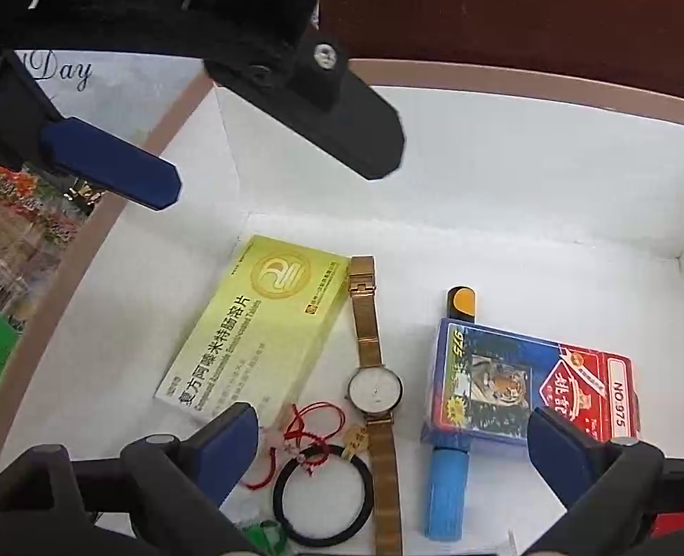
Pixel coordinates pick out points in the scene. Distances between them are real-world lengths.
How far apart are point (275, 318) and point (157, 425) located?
84 millimetres

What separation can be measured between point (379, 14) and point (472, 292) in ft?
0.511

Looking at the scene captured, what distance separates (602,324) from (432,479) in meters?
0.136

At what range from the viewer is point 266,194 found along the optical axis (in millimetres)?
316

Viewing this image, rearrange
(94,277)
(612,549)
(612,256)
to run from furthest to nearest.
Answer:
(612,256) > (94,277) > (612,549)

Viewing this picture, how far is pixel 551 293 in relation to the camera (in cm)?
27.9

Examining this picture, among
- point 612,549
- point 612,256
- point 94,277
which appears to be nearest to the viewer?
point 612,549

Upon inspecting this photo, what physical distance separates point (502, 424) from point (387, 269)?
4.74 inches

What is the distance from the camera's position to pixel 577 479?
0.305 ft

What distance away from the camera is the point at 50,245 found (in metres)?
0.292

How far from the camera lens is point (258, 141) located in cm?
28.5

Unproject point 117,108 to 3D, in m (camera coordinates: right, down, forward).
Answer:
(-0.123, -0.091, 0.254)

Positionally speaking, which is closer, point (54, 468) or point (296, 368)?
point (54, 468)

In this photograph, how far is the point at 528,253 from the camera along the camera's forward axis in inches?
11.60

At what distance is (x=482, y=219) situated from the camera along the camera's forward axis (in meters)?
0.300

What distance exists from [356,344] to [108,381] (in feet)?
0.418

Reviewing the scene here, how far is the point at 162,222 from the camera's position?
0.248 m

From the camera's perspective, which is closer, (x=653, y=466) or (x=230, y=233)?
(x=653, y=466)

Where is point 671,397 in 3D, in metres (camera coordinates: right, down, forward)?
(0.183, 0.067, 0.244)

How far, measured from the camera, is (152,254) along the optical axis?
0.244 metres

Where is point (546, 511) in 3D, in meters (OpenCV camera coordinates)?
(0.091, 0.107, 0.207)

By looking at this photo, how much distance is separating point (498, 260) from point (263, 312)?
13.7cm

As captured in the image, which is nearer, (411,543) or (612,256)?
(411,543)
